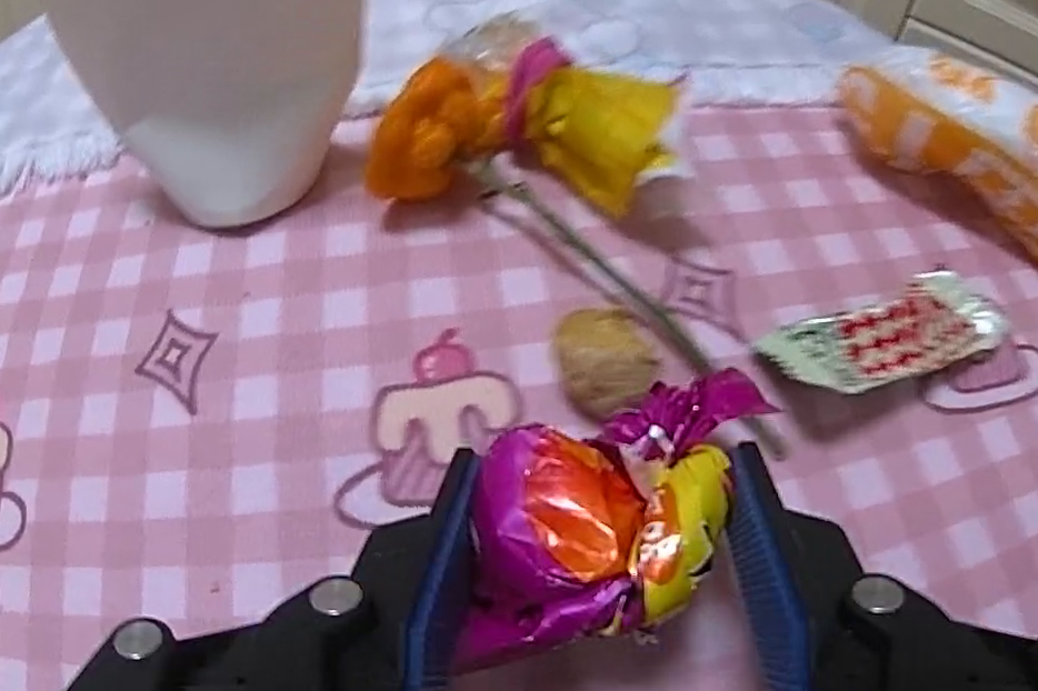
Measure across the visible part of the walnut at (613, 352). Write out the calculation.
True size ≈ 2.3 cm
Edge pixels: (559, 380), (649, 334)
Apparent size = √((649 - 559)² + (380 - 334)²) = 101 px
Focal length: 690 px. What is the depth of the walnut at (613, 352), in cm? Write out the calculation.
Depth = focal length · true size / apparent size = 690 · 2.3 / 101 = 15.7 cm
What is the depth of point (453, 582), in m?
0.091
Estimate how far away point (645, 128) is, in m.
0.173
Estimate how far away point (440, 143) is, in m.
0.176
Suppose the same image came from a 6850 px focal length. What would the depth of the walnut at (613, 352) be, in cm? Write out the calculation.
Depth = focal length · true size / apparent size = 6850 · 2.3 / 101 = 156.0 cm
